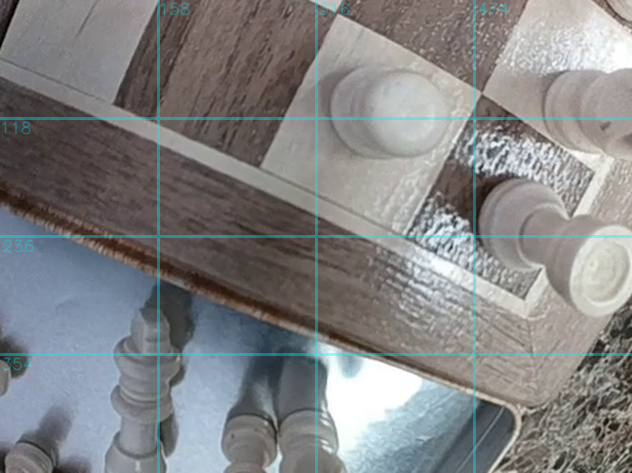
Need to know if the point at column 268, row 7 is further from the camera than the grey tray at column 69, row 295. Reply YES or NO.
NO
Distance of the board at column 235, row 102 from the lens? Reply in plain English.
The depth of the board at column 235, row 102 is 80 mm.
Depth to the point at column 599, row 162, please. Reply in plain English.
The camera sees the point at column 599, row 162 at a depth of 84 mm.
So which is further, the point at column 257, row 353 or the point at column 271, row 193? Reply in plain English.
Of the two, the point at column 257, row 353 and the point at column 271, row 193, the farther is the point at column 257, row 353.
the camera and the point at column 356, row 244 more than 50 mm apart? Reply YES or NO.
YES
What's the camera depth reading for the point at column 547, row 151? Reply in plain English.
Looking through the camera, the point at column 547, row 151 is about 84 mm away.
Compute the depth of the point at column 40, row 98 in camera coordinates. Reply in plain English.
The point at column 40, row 98 lies at roughly 77 mm from the camera.
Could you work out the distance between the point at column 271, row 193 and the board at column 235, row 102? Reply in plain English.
distance from the point at column 271, row 193 to the board at column 235, row 102 is roughly 17 mm
